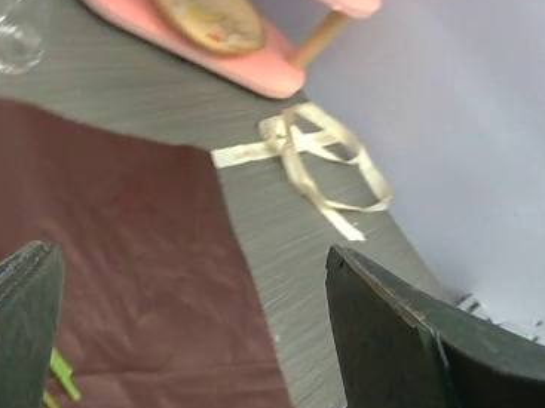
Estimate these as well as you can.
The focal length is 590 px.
The actual distance between point <43, 46> and point <386, 83> is close to 51.1 centimeters.
Point <541, 5> and point <143, 129> are 52.6 centimeters apart.
The vector from point <57, 303> to point <181, 367> has a length of 39.7 centimeters.
The image puts point <386, 83> at a depth of 90.5 centimeters.
Along the camera's viewing axis, point <541, 5> is 76.7 centimeters out.
Point <27, 14> appears at a camera distance of 63.7 centimeters.
